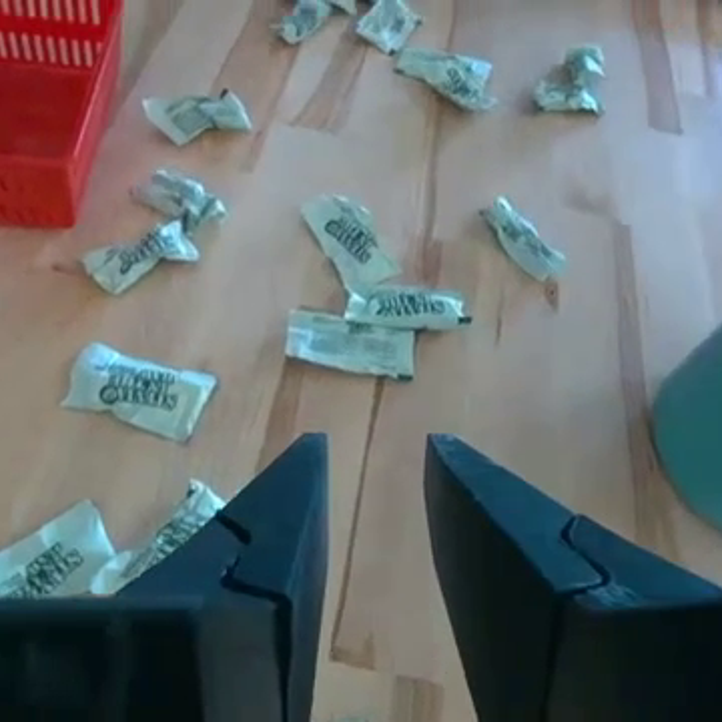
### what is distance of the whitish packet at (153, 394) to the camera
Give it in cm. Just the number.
28.1

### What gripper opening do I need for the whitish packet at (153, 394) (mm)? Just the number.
29

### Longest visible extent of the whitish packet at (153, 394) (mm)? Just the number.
60

